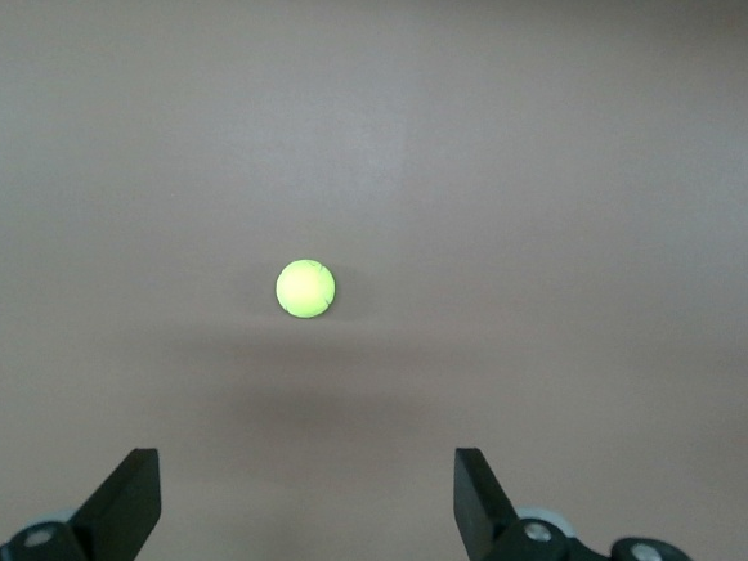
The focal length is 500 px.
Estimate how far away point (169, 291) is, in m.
0.600
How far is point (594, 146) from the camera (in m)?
0.587
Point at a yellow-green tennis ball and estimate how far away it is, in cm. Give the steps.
Position in the image: (305, 287)
Endpoints: (276, 288), (334, 288)
Apparent span = 334 − 276 = 58 px
True span ≈ 6.5 cm
Distance from the camera = focal length × true span / apparent span = 500 × 6.5 / 58 = 56.0 cm
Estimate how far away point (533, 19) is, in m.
0.574
